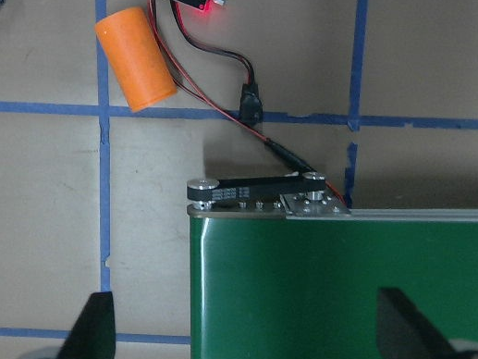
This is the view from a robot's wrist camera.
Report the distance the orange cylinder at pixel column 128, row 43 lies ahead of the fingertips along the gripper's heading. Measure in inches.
8.4 inches.
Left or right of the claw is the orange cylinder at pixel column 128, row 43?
Left.
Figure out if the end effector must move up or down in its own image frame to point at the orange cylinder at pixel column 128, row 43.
Up.
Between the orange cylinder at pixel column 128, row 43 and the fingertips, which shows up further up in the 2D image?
The orange cylinder at pixel column 128, row 43.
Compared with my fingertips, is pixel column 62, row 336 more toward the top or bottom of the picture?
Bottom.
